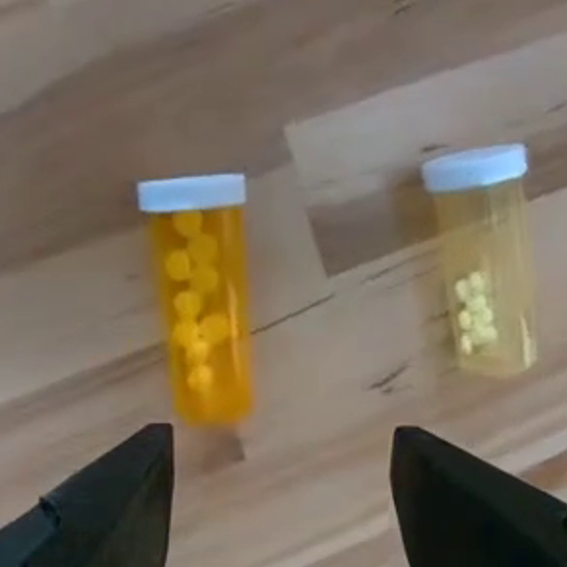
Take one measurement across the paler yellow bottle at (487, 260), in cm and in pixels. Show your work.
Actual size ≈ 2.8 cm
Endpoints: (439, 263), (531, 258)
Apparent size = √((531 - 439)² + (263 - 258)²) = 92 px
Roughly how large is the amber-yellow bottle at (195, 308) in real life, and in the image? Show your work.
Actual size ≈ 6.4 cm
Endpoints: (191, 178), (199, 424)
Apparent size = √((199 - 191)² + (424 - 178)²) = 246 px
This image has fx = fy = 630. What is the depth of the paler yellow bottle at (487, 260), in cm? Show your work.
Distance = focal length × actual size / apparent size = 630 × 2.8 / 92 = 19.2 cm
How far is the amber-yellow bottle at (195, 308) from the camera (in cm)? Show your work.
Distance = focal length × actual size / apparent size = 630 × 6.4 / 246 = 16.4 cm
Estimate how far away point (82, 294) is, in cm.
16.7
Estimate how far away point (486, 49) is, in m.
0.176
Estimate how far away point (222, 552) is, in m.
0.196
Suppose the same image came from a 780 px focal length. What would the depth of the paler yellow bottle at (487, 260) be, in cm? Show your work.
Distance = focal length × actual size / apparent size = 780 × 2.8 / 92 = 23.7 cm
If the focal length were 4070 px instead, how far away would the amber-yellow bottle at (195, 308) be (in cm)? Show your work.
Distance = focal length × actual size / apparent size = 4070 × 6.4 / 246 = 105.9 cm
